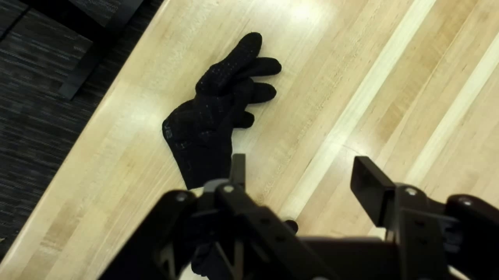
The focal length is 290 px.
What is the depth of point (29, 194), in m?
1.211
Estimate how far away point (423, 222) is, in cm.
9.4
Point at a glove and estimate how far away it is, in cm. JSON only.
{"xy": [213, 116], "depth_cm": 30.3}
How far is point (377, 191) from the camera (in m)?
0.139
